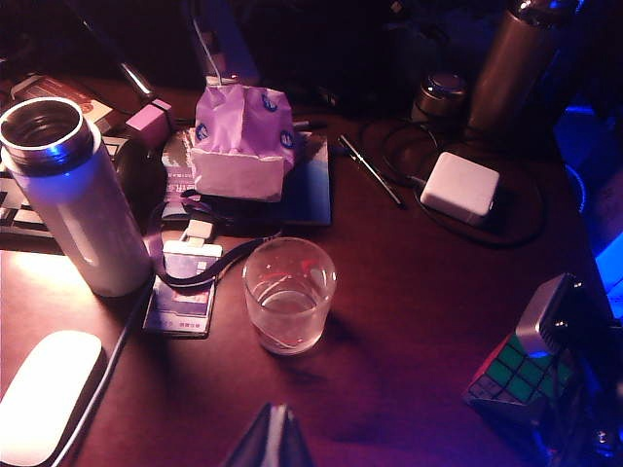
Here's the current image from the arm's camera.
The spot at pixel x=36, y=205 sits 32.6 centimeters from the camera.
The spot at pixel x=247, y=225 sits 50.7 centimeters from the camera.
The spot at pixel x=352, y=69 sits 69.5 centimeters from the camera.
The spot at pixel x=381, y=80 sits 68.7 centimeters from the camera.
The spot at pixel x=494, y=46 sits 52.7 centimeters from the camera.
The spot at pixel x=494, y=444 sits 39.4 centimeters from the camera.
